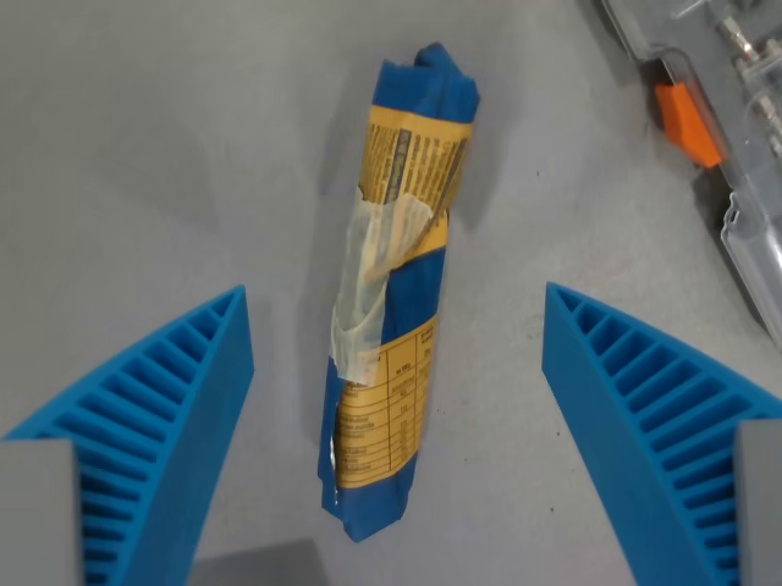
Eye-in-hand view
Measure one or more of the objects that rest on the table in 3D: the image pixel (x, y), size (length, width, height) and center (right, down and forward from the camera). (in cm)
- blue yellow folded wrapper: [423, 114]; [14.9, 3.2, 3.9]; [-0.1, 0.4, 22.7] cm

